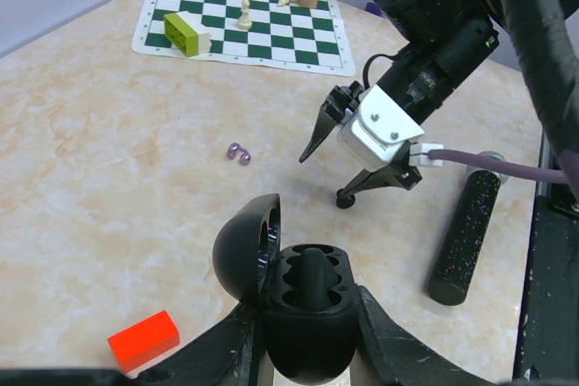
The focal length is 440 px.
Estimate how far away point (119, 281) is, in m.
0.40
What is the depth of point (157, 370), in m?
0.08
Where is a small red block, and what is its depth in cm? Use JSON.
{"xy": [143, 340], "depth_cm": 34.5}
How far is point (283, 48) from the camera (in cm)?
68.5
